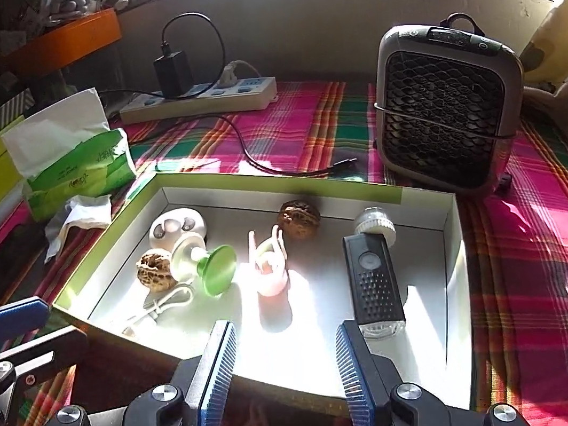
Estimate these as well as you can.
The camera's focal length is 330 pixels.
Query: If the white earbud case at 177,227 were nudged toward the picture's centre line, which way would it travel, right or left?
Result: right
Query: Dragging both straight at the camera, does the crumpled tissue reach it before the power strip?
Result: yes
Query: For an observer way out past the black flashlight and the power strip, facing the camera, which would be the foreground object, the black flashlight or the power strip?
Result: the power strip
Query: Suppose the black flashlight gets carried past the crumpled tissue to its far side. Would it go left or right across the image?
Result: left
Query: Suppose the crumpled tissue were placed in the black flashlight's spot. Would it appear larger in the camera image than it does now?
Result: yes
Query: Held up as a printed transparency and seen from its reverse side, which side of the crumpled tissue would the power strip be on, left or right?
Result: left
